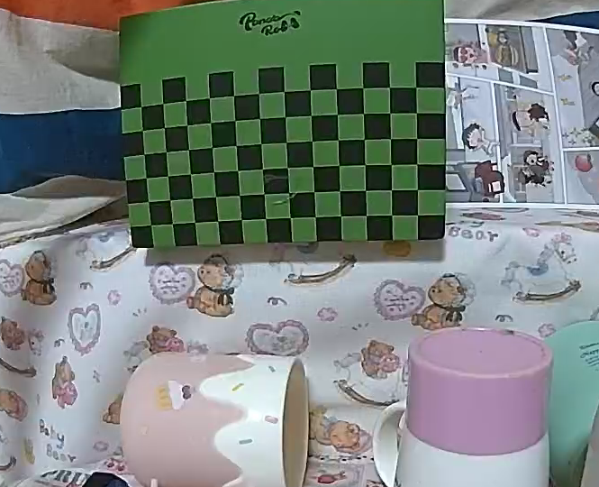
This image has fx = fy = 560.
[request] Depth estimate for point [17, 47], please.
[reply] 33cm.
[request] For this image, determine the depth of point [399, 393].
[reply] 32cm.
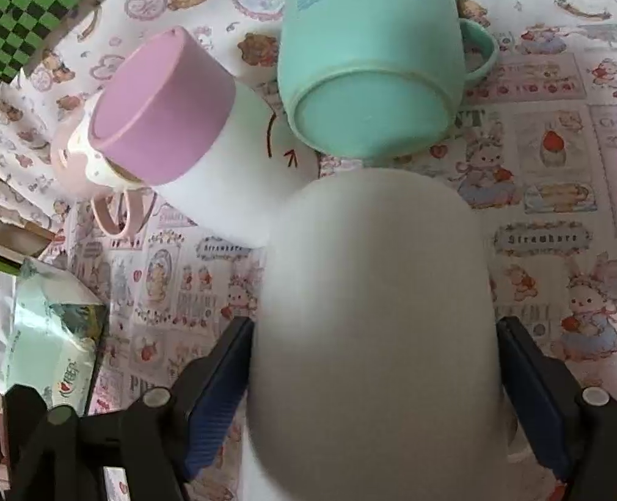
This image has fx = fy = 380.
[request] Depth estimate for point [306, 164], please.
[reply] 19cm.
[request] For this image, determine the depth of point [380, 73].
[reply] 12cm.
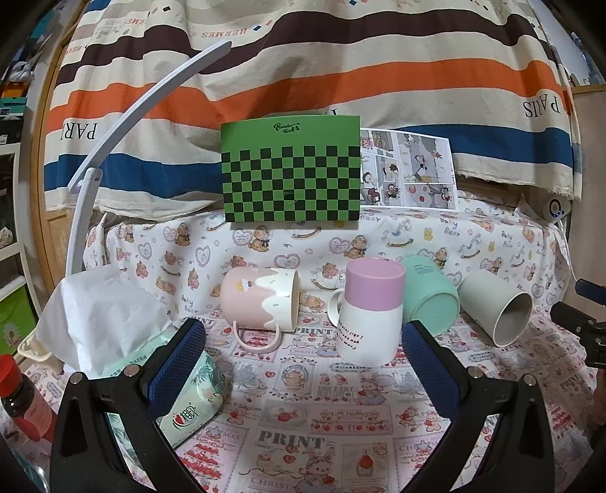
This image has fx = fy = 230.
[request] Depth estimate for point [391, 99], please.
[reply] 35cm.
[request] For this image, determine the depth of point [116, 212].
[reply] 30cm.
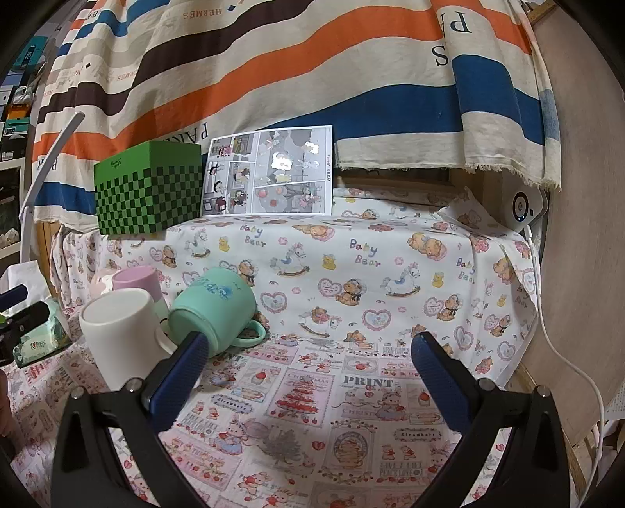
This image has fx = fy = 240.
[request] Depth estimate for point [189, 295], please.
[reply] 24cm.
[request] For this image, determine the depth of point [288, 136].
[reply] 36cm.
